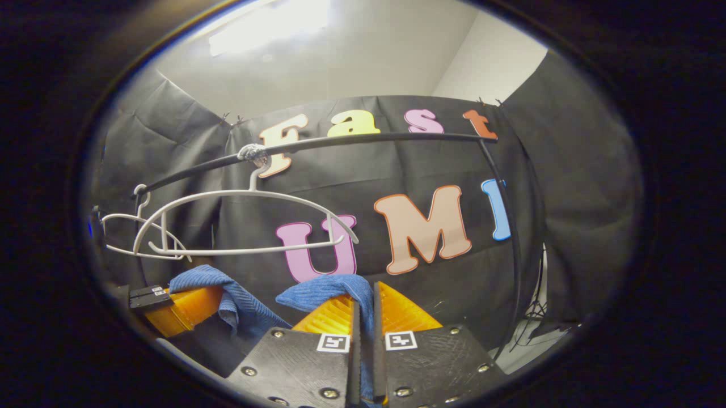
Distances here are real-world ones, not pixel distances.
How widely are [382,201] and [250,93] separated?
184.9 cm

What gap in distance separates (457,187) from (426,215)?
18.9 cm

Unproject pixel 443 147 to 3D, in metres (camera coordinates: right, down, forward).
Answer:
(0.346, -0.301, 0.702)

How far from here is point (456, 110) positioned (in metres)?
0.842

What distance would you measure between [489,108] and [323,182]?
1278 mm

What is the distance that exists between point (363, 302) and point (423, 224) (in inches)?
20.41

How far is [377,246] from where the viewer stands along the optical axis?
0.578 m

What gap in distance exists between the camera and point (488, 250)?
0.565 metres

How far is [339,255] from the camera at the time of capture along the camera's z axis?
1.896 feet

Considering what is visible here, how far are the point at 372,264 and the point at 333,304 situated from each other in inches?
19.00

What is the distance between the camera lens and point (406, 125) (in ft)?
2.520

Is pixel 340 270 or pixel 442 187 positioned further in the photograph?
pixel 442 187

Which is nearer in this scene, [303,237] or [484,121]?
[303,237]

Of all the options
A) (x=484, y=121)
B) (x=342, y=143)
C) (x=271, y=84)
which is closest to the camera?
(x=342, y=143)

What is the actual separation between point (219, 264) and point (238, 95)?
1786 mm

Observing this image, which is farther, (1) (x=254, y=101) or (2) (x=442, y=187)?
(1) (x=254, y=101)

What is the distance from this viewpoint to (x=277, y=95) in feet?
4.545

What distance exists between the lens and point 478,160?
2.225 feet

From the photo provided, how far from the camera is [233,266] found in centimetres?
52.8

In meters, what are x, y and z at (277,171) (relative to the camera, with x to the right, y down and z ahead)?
(-0.360, -0.171, 0.668)

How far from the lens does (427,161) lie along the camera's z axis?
67.2 cm

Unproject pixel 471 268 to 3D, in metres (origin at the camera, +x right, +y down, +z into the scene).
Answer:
(0.390, 0.251, 0.550)

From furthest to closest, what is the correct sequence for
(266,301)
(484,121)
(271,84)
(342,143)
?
(271,84) > (484,121) > (266,301) > (342,143)
